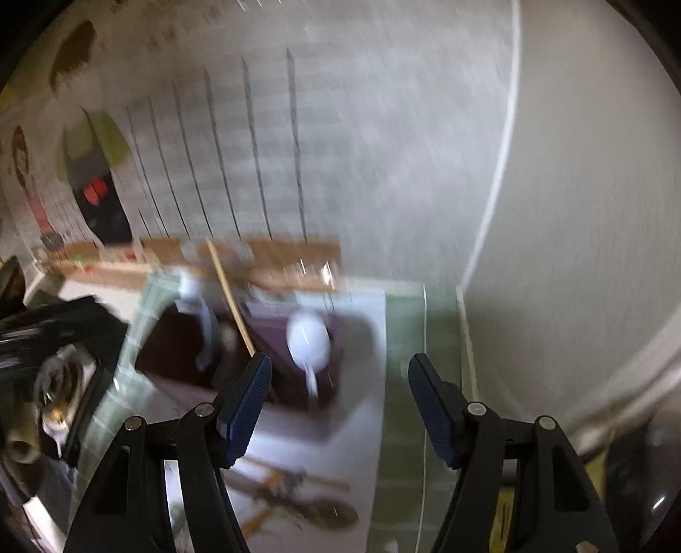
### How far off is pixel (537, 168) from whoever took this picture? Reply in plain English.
I'd say 5.1 inches.

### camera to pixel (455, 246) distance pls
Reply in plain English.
It's 10.0 inches away.

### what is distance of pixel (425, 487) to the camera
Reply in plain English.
7.1 inches, roughly.

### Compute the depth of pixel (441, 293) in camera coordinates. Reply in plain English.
11.4 inches from the camera.

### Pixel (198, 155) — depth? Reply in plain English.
The camera is 8.5 inches from pixel (198, 155).

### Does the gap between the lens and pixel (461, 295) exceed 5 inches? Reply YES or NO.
YES.

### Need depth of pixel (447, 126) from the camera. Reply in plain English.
Its depth is about 6.8 inches.

